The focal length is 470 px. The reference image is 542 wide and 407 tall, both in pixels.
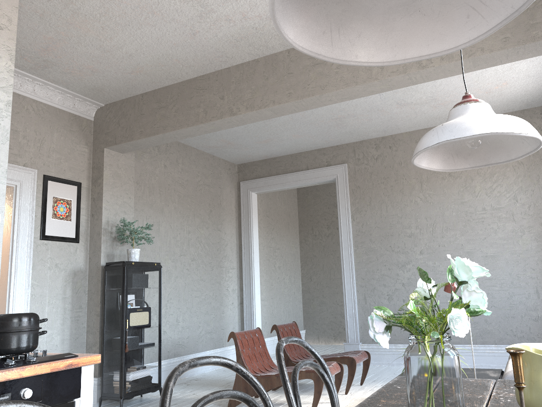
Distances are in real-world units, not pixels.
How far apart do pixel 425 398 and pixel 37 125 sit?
16.2 ft

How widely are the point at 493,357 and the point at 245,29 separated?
4.92 m

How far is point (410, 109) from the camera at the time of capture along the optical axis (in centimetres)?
605

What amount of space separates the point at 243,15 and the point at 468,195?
159 inches

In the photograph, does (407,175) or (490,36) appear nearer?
(490,36)

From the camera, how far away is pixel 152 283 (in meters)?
5.16

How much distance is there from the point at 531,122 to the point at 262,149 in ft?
12.5

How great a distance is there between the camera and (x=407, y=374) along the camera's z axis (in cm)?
113

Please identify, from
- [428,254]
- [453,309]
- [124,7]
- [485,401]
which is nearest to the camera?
[453,309]

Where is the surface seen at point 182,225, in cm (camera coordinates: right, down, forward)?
(-155, 31, 670)

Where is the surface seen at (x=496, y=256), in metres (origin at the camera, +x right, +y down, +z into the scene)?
(2.68, 0.69, 6.11)

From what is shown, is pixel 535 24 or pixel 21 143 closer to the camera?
pixel 535 24

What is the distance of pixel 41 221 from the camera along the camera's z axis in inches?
186

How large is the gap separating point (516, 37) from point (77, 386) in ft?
11.7

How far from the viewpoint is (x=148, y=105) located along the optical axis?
202 inches

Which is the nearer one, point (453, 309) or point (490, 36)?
point (453, 309)

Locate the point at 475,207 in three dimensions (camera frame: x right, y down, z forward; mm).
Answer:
(2481, 53, 6311)

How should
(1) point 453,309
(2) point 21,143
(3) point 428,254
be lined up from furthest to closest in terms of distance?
1. (3) point 428,254
2. (2) point 21,143
3. (1) point 453,309

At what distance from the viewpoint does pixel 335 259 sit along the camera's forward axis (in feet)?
31.5

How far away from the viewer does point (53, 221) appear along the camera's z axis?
15.9 ft

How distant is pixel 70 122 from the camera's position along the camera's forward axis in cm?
520

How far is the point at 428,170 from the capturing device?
6668 millimetres

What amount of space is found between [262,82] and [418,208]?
10.7ft
